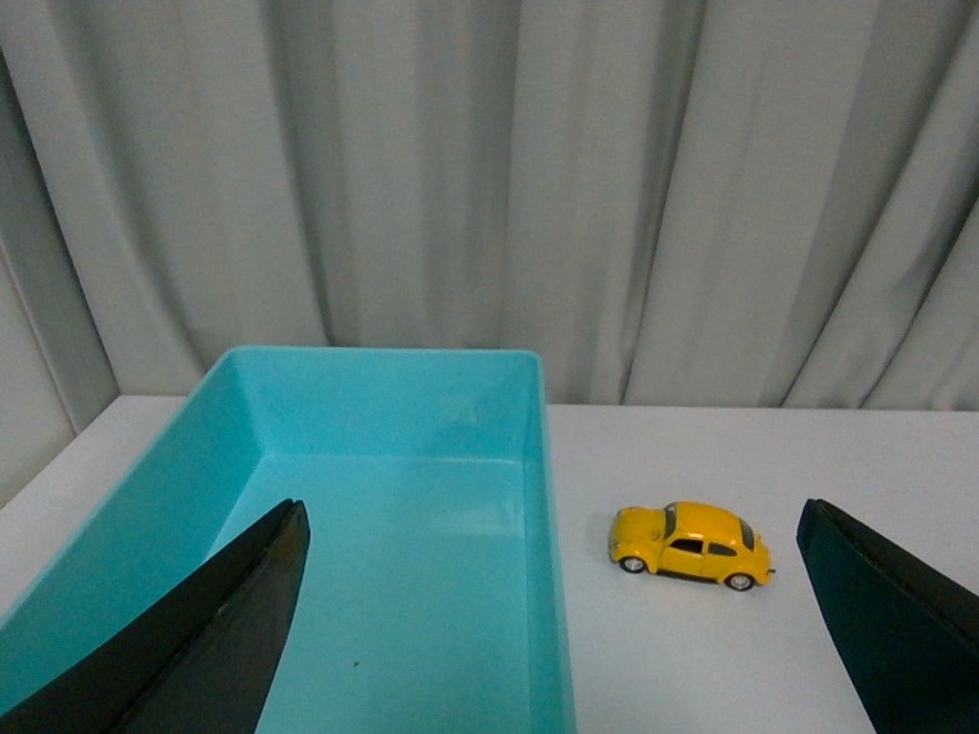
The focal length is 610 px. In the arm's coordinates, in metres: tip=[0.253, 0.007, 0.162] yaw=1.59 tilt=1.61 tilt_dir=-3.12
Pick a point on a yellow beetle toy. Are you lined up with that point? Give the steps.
Yellow beetle toy: pixel (693, 543)
Spot straight below the gripper: below the picture
Gap right in the picture ≈ 0.129 m
Gap up in the picture ≈ 0.219 m
Picture right, in the arm's axes = (cos(yaw), sin(yaw)) = (cos(1.59), sin(1.59)) = (-0.019, 1.000)
Picture up, in the arm's axes = (-sin(yaw), cos(yaw)) = (-1.000, -0.019)
Move = gap right × picture right + gap up × picture up = 0.129 × (-0.019, 1.000) + 0.219 × (-1.000, -0.019) = (-0.221, 0.125) m
Target = tip + move = (0.253, 0.007) + (-0.221, 0.125) = (0.032, 0.132) m
Length of the move = √((-0.221)² + 0.125²) = 0.254 m
Lined up (within 0.02 m)? 0.254 ≥ 0.02, so no
